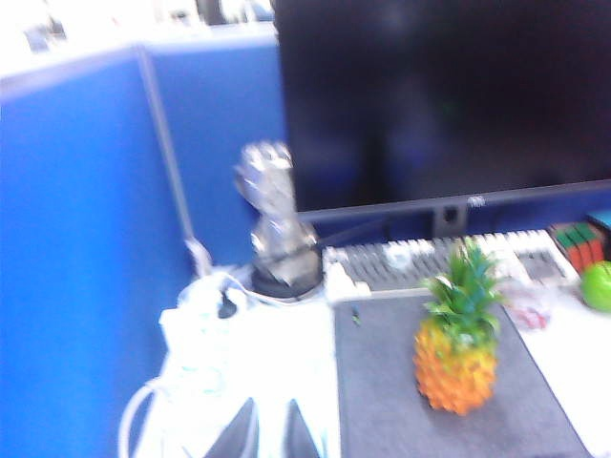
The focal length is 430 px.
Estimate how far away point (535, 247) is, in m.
0.809
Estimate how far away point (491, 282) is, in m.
0.483
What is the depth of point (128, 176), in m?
0.610
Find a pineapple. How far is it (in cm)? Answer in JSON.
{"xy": [454, 360], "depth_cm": 50.0}
